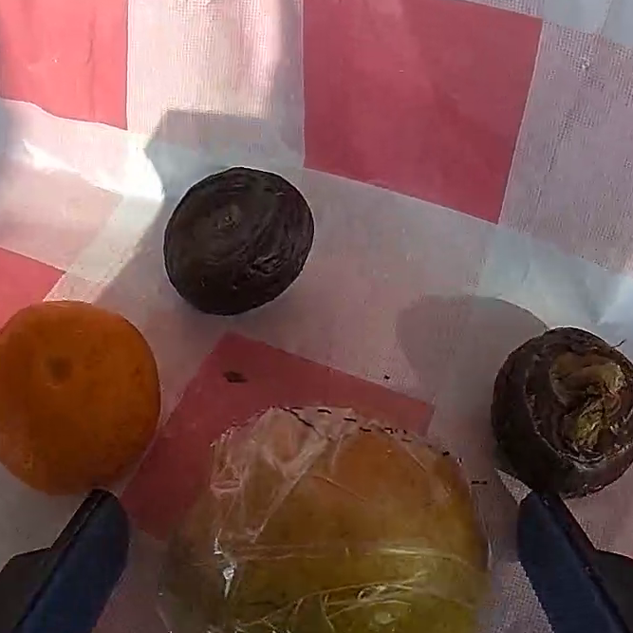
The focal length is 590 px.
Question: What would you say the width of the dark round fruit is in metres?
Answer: 0.039m

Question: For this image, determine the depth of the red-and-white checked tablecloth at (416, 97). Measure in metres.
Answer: 0.131m

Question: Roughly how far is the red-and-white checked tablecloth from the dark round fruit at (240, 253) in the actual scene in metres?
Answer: 0.057m

